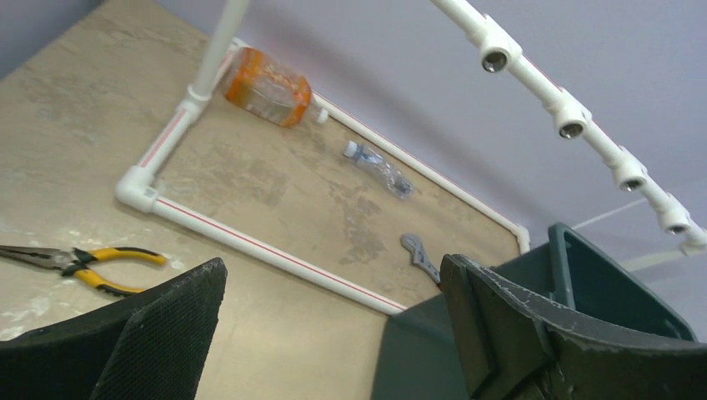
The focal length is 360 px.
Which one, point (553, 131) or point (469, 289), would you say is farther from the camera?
point (553, 131)

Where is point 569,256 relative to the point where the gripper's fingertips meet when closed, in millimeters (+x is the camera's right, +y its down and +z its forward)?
(267, 43, 290)

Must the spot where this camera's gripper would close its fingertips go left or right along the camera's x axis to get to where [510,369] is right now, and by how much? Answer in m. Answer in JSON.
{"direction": "right", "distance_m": 0.045}

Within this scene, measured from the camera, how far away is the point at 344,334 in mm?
578

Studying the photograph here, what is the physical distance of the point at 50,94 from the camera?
0.483 meters

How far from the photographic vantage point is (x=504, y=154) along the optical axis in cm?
84.3

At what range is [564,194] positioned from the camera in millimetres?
916

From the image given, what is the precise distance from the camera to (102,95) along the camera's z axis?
0.525 metres

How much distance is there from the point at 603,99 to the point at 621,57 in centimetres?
9.0

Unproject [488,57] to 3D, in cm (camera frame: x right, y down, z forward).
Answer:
(15.4, -16.9, 42.1)

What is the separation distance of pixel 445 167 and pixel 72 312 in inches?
30.16

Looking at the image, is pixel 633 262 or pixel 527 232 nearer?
pixel 633 262

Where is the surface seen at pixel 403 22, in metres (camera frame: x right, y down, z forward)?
(0.082, -0.321, 0.642)

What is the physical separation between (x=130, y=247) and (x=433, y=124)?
0.624 m

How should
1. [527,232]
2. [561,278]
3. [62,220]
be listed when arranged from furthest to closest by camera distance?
[527,232] > [62,220] > [561,278]

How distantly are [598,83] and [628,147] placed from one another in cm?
19.7

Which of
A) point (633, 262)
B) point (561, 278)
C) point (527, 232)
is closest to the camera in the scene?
point (561, 278)

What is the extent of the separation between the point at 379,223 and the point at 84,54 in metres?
0.567

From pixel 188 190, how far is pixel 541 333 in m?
0.547

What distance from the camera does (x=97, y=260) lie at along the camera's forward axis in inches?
16.77

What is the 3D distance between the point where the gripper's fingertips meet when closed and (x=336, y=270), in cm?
48.8

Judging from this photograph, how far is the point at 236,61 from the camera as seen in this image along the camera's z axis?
65.7 centimetres

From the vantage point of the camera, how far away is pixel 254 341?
19.47 inches

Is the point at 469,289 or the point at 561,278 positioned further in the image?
the point at 561,278

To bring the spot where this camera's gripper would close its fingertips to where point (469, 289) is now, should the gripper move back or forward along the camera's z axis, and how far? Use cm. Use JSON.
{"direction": "back", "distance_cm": 3.0}

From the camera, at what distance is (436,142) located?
84.2 centimetres

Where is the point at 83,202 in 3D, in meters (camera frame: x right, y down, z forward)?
(-0.346, 0.001, 0.449)
